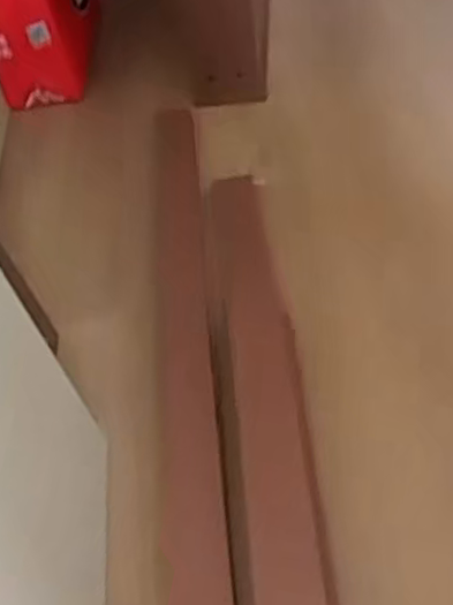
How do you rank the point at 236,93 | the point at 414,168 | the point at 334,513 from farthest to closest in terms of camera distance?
the point at 414,168 > the point at 236,93 > the point at 334,513

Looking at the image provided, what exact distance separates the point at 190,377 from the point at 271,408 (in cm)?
14.0

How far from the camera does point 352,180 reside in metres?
1.574

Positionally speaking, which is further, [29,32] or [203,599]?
[29,32]

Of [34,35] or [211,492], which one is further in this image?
[34,35]

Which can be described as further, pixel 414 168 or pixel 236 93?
pixel 414 168

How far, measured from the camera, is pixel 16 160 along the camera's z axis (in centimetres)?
142.5

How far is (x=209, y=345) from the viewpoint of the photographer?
3.014 feet

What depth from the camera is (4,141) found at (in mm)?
1470

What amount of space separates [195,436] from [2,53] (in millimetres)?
907

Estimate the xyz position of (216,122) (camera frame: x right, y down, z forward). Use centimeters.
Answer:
(-1.8, -32.0, 134.7)

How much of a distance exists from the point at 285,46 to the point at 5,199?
657mm

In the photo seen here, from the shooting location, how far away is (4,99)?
1.456 metres

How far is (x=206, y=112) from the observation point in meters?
1.350

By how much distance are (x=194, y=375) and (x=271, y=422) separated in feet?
0.494

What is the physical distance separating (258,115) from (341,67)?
28.3cm

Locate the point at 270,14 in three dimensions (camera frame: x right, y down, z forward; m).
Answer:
(0.089, -0.581, 1.528)

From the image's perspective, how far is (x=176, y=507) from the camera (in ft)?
2.622

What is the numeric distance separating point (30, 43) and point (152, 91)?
0.259m

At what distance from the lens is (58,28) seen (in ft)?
4.636

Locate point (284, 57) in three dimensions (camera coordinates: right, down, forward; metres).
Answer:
(0.122, -0.516, 1.590)

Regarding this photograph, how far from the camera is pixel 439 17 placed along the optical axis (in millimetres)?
1438

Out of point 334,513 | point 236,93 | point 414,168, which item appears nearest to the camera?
point 334,513
